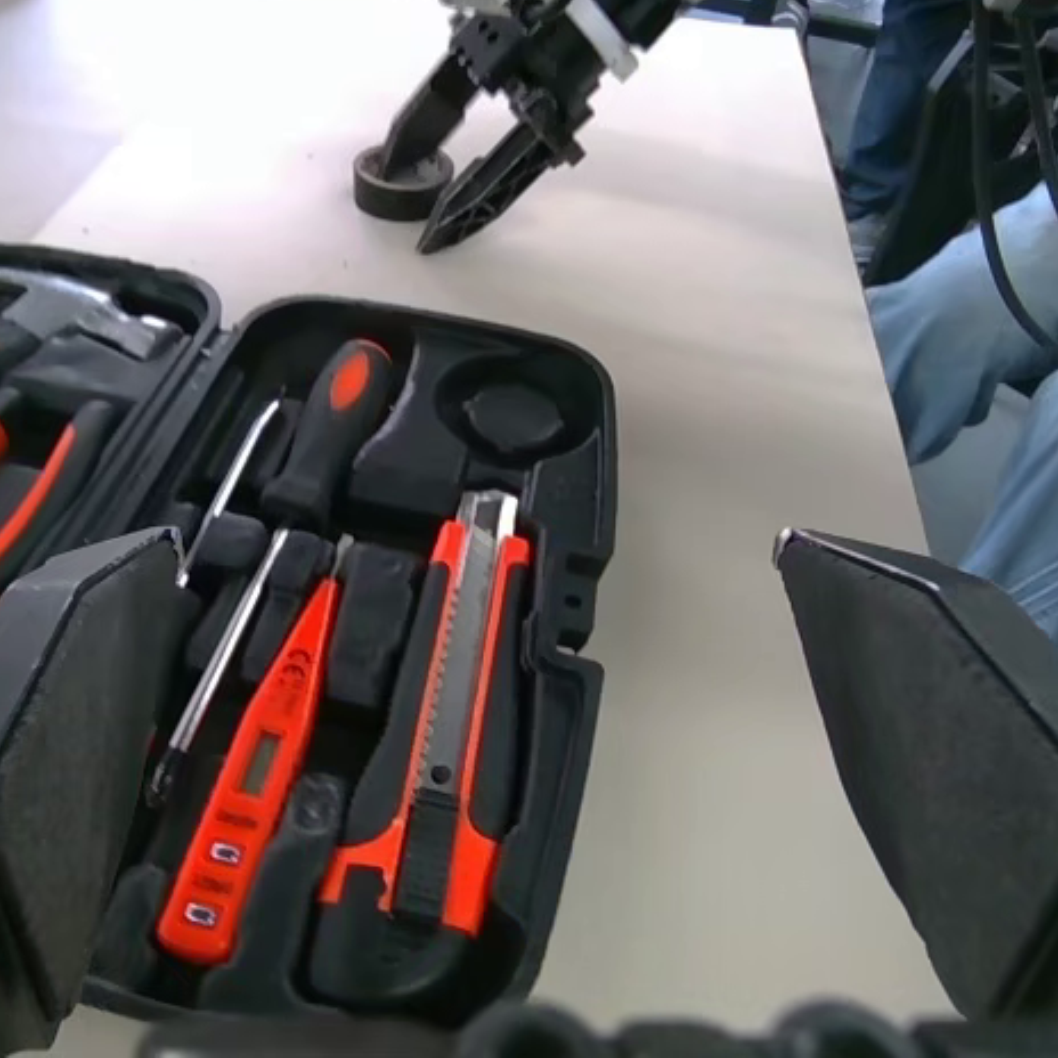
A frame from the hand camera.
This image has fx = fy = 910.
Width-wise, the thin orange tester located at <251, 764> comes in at 0.018 meters.
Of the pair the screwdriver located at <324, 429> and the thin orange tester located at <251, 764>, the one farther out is the screwdriver.
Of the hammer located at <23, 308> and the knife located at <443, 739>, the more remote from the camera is the hammer.
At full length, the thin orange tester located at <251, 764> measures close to 0.105 meters.
